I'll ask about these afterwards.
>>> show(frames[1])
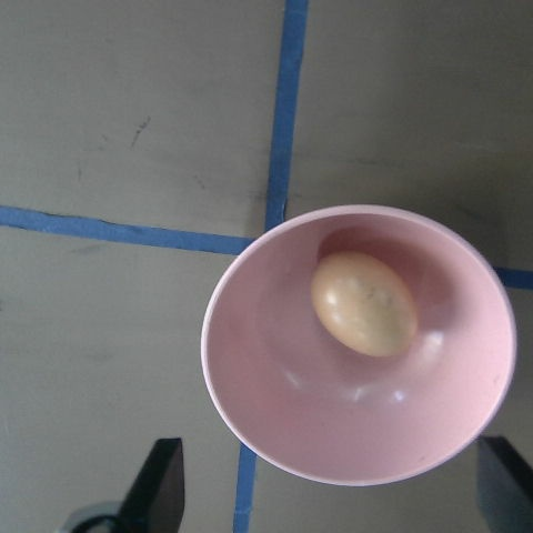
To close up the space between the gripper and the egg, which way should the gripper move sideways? right
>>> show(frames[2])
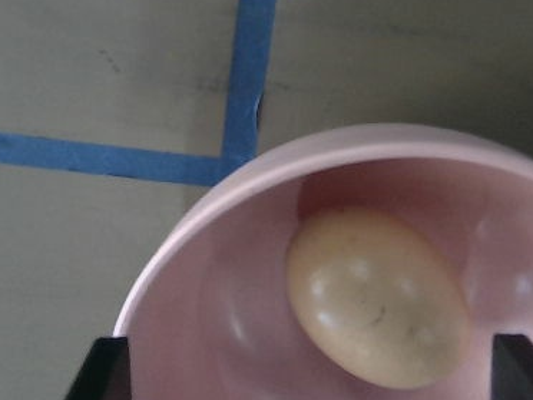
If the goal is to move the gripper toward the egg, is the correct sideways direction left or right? right
